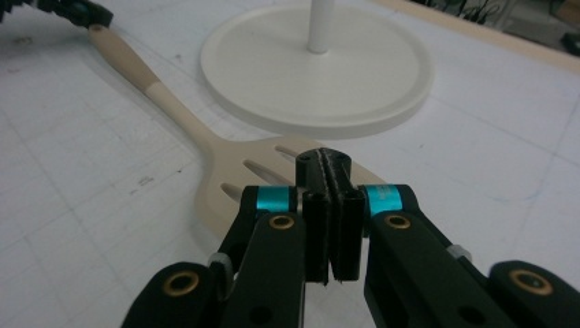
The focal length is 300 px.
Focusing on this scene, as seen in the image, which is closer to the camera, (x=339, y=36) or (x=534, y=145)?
(x=534, y=145)

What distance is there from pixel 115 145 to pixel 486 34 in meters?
0.385

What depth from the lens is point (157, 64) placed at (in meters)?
0.269

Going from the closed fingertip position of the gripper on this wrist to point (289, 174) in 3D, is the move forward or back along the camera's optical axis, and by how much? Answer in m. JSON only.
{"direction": "forward", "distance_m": 0.075}

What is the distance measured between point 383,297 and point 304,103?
0.562 ft

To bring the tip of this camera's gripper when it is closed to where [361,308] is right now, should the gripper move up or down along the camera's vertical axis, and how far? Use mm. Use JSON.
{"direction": "down", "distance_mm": 62}

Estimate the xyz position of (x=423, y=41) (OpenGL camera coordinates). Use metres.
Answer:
(0.129, 0.118, -0.285)

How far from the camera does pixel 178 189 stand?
18.2 cm

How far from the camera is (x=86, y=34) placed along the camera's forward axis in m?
0.301

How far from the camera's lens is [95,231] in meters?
0.162

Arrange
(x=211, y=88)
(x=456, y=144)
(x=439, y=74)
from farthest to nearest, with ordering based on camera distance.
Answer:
(x=439, y=74), (x=211, y=88), (x=456, y=144)

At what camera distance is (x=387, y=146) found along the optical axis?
0.211 m

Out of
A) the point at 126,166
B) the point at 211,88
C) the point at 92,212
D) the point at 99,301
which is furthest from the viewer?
the point at 211,88

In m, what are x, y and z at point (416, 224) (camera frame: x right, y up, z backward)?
(0.029, -0.014, -0.069)

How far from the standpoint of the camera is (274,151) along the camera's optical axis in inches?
7.91

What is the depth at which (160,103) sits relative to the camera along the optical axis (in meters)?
0.230

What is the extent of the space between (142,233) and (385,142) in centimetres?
16.6

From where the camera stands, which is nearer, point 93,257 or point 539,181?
point 93,257

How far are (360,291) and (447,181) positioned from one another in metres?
0.097

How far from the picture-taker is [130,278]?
0.480ft

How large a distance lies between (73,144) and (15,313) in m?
0.109

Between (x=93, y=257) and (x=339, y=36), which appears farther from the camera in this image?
(x=339, y=36)

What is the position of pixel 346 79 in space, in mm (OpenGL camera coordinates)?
(47, 68, -243)

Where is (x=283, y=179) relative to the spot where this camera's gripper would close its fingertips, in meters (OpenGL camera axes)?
(-0.012, -0.004, -0.075)

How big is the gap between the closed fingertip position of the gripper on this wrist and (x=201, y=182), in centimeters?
9.6

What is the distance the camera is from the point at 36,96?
0.236 m

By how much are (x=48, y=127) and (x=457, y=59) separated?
0.356 metres
